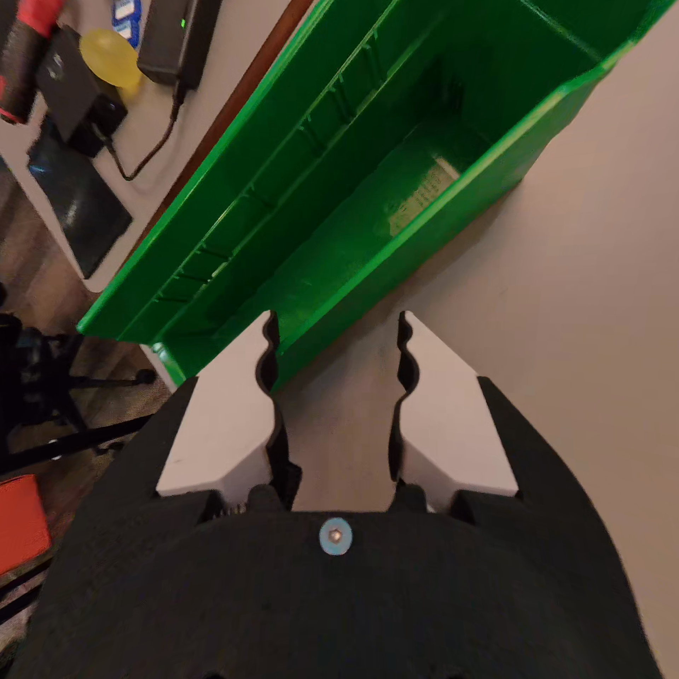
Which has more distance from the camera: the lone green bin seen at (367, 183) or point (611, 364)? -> lone green bin seen at (367, 183)
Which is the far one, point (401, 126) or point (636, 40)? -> point (401, 126)
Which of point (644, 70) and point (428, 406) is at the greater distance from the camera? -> point (644, 70)
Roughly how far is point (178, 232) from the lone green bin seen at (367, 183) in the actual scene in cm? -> 13.9
